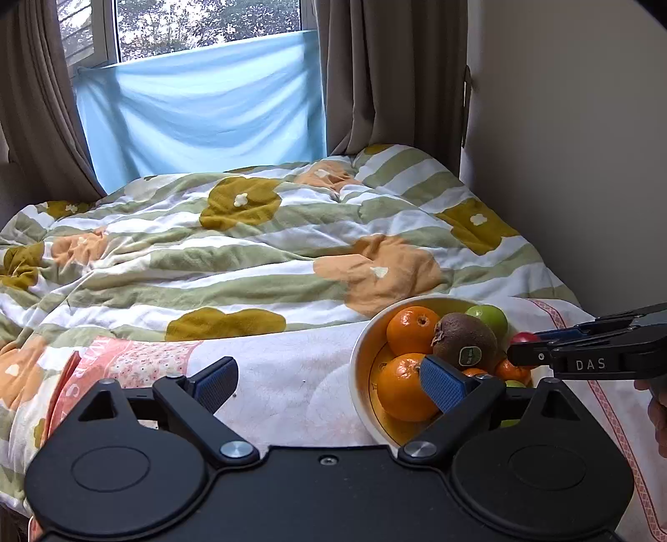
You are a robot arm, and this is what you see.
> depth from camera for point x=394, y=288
Roughly 641 millimeters.
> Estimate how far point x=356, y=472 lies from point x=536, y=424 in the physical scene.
~49 millimeters
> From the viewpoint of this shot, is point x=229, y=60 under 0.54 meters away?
nope
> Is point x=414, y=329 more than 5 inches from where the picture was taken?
yep
